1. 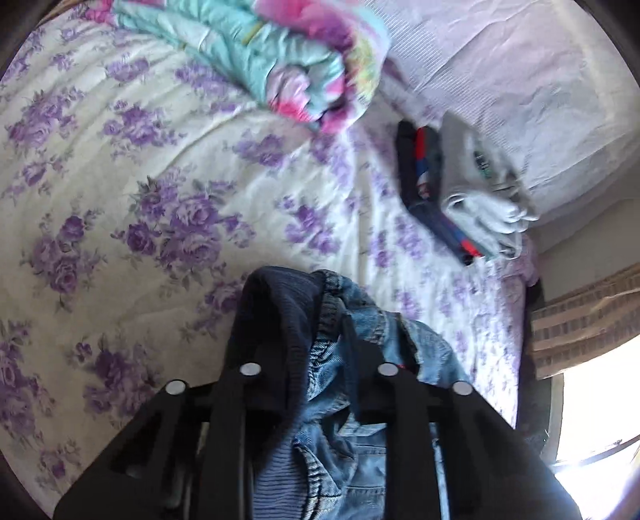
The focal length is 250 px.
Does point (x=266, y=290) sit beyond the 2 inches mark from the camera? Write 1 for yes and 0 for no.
1
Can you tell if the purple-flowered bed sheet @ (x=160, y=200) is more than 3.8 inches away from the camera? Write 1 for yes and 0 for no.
1
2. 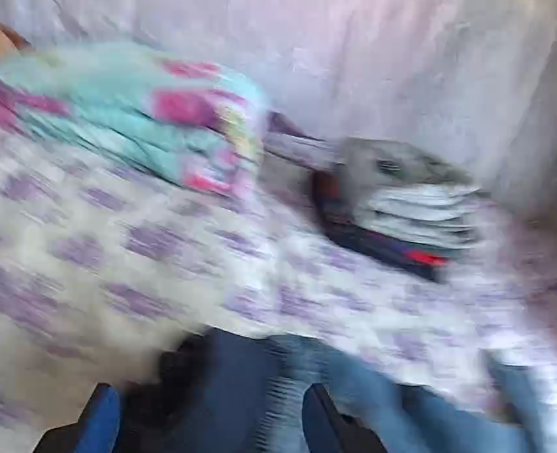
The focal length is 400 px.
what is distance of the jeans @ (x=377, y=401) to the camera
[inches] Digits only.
10.3
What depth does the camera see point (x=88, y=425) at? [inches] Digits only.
3.1
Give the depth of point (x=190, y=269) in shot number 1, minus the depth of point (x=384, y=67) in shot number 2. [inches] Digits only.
-29.2
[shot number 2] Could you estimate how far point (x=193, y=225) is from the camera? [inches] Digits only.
17.2
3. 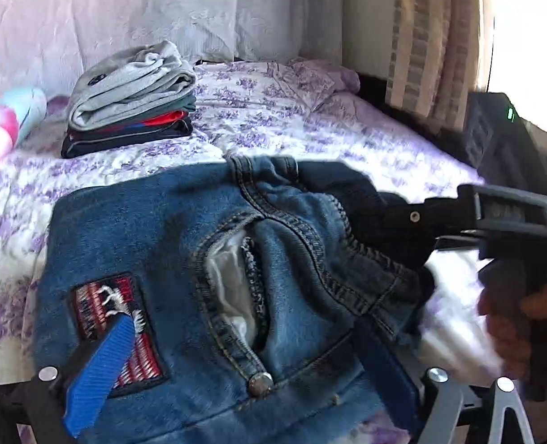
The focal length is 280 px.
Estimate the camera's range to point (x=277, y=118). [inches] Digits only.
25.4
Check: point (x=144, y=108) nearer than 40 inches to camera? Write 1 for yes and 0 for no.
1
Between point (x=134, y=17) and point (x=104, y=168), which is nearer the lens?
point (x=104, y=168)
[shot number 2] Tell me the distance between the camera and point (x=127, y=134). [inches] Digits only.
19.9
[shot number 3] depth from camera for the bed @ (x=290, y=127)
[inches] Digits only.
24.0
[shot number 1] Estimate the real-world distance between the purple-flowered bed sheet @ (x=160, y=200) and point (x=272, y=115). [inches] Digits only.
5.4
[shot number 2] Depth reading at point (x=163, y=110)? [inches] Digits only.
19.9
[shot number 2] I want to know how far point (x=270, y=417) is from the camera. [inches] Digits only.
7.5
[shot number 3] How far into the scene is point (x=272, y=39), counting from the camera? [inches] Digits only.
29.7
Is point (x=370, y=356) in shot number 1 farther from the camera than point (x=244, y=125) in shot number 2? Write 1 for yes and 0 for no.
0
